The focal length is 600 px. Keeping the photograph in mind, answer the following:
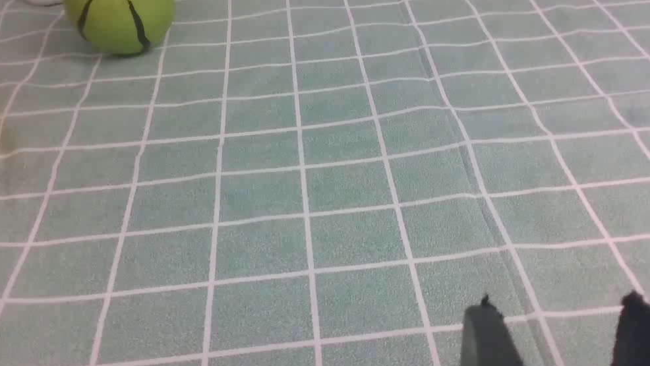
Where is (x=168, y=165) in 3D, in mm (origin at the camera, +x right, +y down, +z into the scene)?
(-91, -10, 347)

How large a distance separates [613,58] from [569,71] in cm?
3.4

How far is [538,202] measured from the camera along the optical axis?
0.305m

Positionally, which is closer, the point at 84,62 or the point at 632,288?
the point at 632,288

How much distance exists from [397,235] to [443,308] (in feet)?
0.155

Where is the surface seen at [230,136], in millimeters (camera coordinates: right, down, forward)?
(-58, -28, 364)

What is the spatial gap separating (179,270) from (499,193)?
167 millimetres

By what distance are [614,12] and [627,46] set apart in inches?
1.88

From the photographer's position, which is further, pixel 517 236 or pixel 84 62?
pixel 84 62

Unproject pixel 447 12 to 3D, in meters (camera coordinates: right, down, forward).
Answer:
(0.094, -0.131, 0.464)

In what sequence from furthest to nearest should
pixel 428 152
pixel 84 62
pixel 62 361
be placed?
pixel 84 62 > pixel 428 152 > pixel 62 361

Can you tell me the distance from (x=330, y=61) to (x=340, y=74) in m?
0.018

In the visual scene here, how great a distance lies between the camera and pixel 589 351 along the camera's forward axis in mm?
241

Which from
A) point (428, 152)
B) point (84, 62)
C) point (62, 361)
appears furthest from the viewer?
point (84, 62)

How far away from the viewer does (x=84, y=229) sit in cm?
31.1

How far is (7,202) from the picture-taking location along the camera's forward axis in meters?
0.331

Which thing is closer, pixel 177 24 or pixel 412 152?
pixel 412 152

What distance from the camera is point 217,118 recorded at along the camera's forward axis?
380mm

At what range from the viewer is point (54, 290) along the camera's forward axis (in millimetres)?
282

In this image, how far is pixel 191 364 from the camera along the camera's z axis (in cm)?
24.8

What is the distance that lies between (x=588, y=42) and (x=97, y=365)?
0.367 meters

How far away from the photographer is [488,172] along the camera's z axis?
0.325m

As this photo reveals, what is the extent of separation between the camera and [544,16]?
448mm
